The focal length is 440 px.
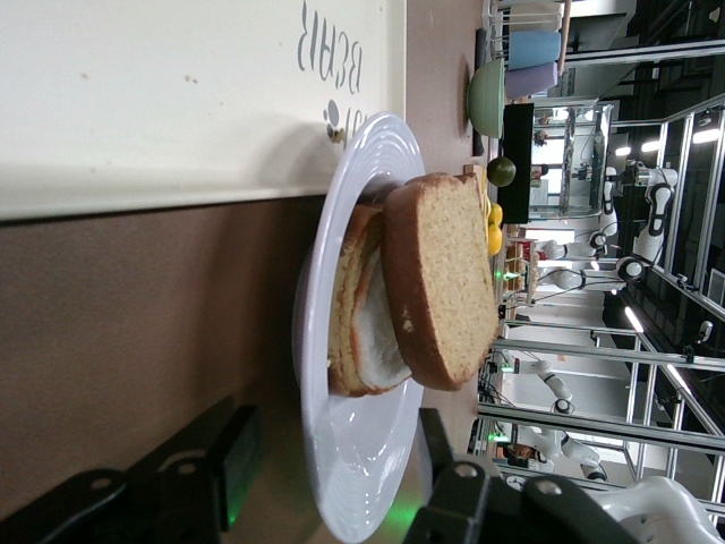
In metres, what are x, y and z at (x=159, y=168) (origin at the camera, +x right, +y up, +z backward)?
(-0.057, 0.030, -0.120)

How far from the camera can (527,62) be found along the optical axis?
97.8 centimetres

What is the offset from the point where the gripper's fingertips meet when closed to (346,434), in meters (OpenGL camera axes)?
(0.000, -0.020, -0.064)

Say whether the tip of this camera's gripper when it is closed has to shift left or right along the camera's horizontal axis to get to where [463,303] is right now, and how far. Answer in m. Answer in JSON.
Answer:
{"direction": "right", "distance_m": 0.063}

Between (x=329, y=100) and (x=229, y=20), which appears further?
(x=329, y=100)

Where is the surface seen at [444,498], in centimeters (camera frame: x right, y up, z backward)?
(1.8, -5.1, -10.2)

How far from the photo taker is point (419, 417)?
156 mm

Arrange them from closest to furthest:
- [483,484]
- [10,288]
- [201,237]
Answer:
[10,288], [483,484], [201,237]

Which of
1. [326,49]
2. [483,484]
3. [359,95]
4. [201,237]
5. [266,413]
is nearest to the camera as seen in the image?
[483,484]

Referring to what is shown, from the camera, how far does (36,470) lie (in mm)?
95

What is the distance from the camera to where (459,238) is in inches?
9.63

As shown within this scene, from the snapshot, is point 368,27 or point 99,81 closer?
point 99,81

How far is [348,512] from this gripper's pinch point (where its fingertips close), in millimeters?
52

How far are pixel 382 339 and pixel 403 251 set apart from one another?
60mm

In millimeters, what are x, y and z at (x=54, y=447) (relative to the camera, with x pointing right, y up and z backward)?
(-70, -38, -98)

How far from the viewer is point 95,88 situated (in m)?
0.10

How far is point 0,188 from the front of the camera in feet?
0.27

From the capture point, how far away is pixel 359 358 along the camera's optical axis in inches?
8.68

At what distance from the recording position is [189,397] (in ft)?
0.46

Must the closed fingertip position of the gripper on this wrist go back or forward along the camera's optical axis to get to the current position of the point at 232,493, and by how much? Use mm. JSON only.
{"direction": "back", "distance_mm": 35}

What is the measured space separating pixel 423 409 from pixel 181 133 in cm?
11.9

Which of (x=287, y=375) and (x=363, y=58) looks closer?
(x=287, y=375)

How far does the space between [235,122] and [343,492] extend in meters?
0.16

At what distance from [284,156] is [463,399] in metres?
0.87

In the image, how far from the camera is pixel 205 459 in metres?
0.12

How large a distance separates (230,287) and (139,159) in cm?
5.6
